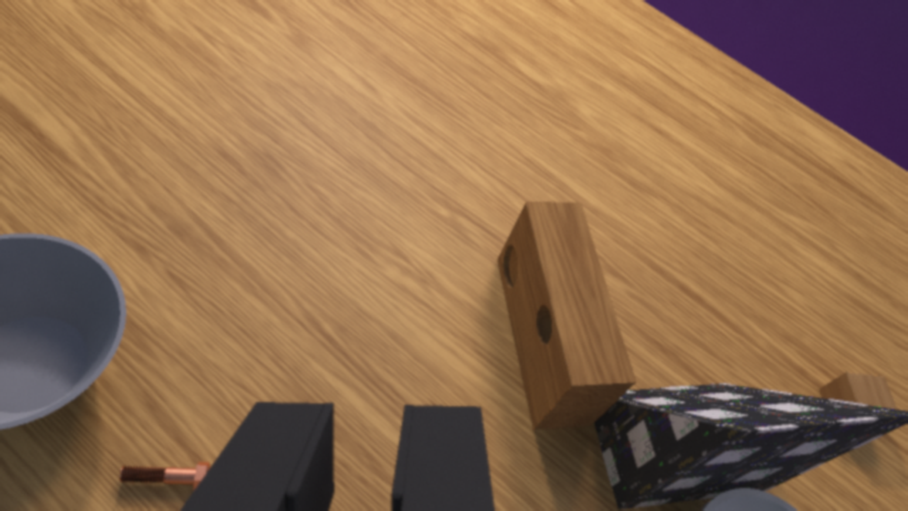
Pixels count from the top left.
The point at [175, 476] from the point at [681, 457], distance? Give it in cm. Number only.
30.1
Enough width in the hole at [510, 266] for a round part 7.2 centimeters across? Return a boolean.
false
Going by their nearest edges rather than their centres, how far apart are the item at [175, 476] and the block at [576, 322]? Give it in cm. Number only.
21.8
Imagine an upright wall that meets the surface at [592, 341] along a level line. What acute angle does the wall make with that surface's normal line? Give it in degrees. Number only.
0
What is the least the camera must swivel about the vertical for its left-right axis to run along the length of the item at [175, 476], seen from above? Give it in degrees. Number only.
2
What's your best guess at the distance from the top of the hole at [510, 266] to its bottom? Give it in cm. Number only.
0.5
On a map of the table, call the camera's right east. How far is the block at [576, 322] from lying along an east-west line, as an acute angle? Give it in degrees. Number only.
82
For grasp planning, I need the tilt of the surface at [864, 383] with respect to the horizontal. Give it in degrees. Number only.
0
